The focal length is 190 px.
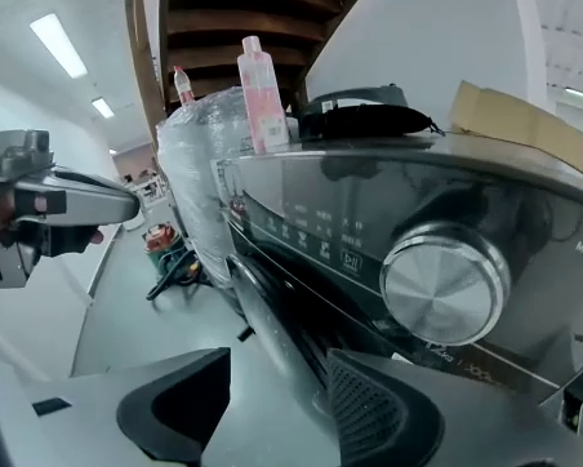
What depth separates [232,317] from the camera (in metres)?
1.047

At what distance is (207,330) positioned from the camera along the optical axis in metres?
0.982

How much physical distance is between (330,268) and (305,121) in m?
1.287

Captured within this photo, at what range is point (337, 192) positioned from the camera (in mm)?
133

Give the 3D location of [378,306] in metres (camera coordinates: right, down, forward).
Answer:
(0.065, 0.053, 0.131)

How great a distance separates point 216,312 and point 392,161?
4.084ft

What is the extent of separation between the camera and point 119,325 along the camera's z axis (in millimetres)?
1035

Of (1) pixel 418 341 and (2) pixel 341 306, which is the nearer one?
(1) pixel 418 341

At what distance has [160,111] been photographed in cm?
116.9

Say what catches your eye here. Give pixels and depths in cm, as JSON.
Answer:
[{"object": "knob", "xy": [444, 285], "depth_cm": 7.4}]

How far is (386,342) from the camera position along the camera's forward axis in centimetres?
13.4

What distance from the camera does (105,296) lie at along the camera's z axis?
134.3cm

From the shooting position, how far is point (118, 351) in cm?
84.8

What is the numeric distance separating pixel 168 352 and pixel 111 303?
0.963m

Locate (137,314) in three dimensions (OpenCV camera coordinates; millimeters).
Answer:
(-1150, 580, 1136)

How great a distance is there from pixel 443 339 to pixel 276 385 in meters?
0.860

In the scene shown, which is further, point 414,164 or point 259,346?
point 259,346

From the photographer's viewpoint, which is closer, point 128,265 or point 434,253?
point 434,253
